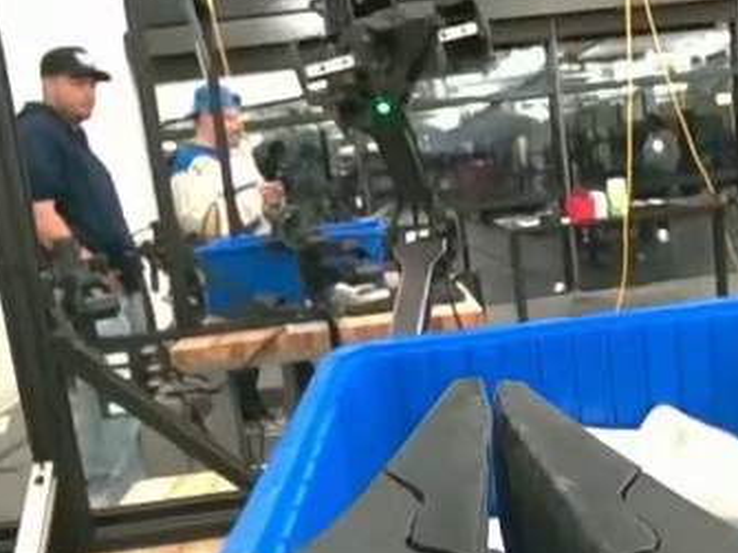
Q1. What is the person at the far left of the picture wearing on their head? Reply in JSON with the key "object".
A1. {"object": "black cap"}

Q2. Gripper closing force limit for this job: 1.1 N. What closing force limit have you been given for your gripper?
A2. 1.1 N

Q3. Report the point-to-point distance between the point at pixel (x=728, y=472) and the surface at (x=322, y=1). Roughly is fine.
A3. 0.5 m.

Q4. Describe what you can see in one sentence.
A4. My dark gripper fingers are over a blue bin with white items in it, while two people in caps stand in the background near robot equipment, a wooden-topped table and another blue bin.

Q5. Camera-to-surface at (x=659, y=12) range? Roughly is fine.
A5. 4.8 m.

Q6. Depth reading at the point at pixel (x=728, y=472)? Roughly is fine.
A6. 0.5 m.

